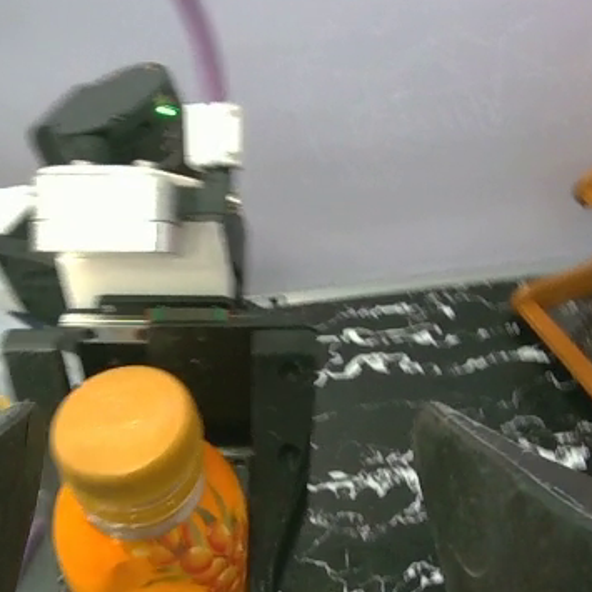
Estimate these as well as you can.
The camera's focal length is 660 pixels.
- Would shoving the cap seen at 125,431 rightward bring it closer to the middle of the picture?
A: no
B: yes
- B
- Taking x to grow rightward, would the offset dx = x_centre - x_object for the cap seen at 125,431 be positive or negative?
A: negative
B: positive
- B
